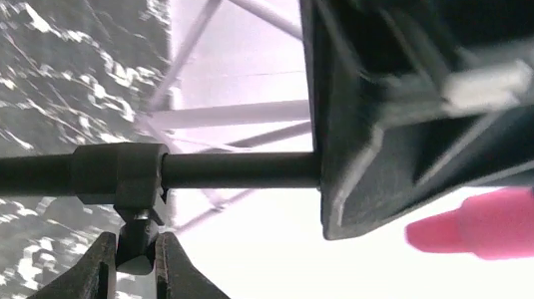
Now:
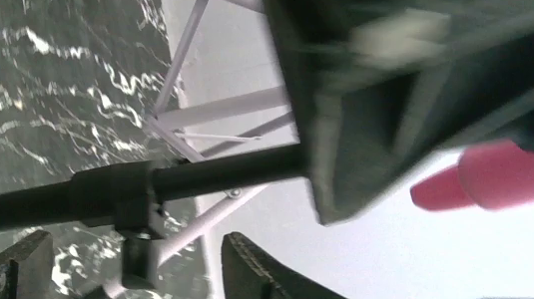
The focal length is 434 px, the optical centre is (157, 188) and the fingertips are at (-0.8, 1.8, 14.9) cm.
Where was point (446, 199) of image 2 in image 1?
[441, 241]
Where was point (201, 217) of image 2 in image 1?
[182, 227]
